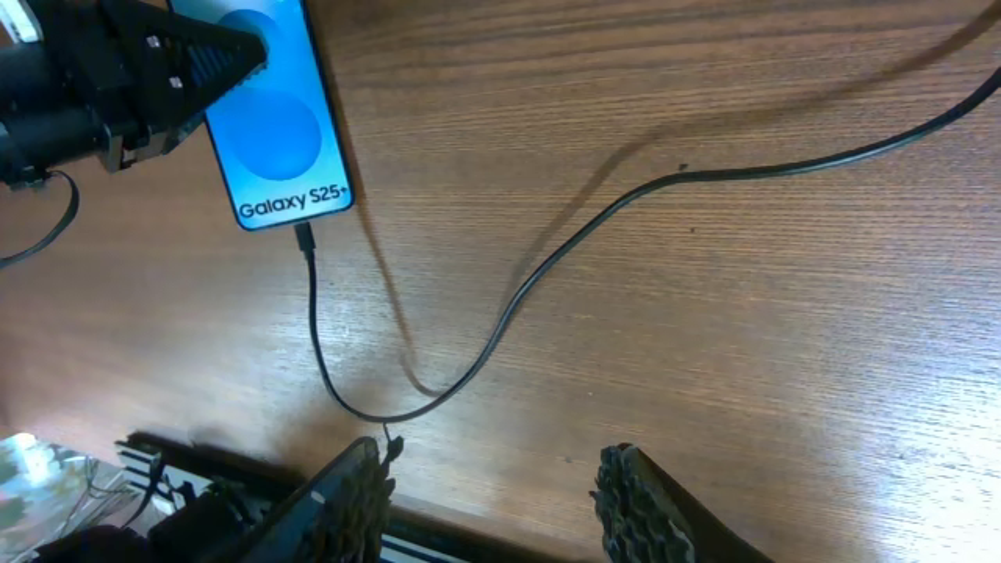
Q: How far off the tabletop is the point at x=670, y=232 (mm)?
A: Relative to the tabletop, the height of the point at x=670, y=232 is 0 mm.
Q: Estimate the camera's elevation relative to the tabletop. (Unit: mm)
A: The lens's height over the tabletop is 270 mm.
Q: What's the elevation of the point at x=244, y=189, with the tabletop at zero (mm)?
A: The point at x=244, y=189 is 49 mm above the tabletop.
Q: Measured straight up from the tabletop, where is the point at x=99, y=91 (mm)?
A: Measured up from the tabletop, the point at x=99, y=91 is at 127 mm.
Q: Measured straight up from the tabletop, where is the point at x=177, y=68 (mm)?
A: The point at x=177, y=68 is 83 mm above the tabletop.
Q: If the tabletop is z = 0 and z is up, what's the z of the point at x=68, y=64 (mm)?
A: Relative to the tabletop, the height of the point at x=68, y=64 is 130 mm.
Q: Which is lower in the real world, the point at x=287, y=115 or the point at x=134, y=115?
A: The one that's lower is the point at x=287, y=115.
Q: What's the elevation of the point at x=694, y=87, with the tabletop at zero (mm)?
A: Measured up from the tabletop, the point at x=694, y=87 is at 0 mm.
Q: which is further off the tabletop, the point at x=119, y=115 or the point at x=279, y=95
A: Of the point at x=119, y=115 and the point at x=279, y=95, the point at x=119, y=115 is higher.
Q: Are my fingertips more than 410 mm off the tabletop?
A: no
